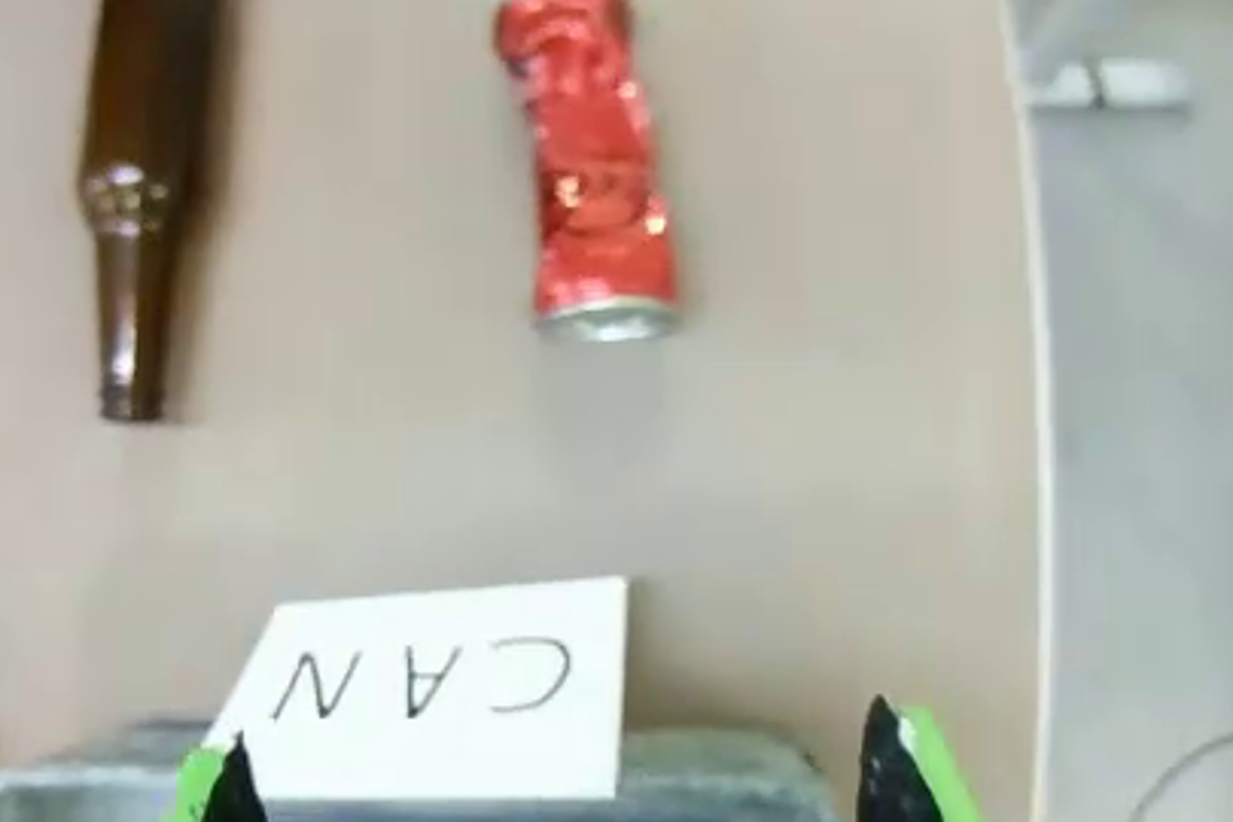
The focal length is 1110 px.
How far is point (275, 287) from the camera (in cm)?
42.3
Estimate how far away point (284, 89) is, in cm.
42.8
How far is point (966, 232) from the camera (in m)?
0.391
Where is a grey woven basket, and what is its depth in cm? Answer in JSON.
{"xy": [750, 771], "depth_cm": 30.1}
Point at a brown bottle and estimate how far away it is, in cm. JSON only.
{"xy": [147, 172], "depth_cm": 38.5}
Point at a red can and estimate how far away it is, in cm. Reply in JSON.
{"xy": [586, 159], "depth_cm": 36.9}
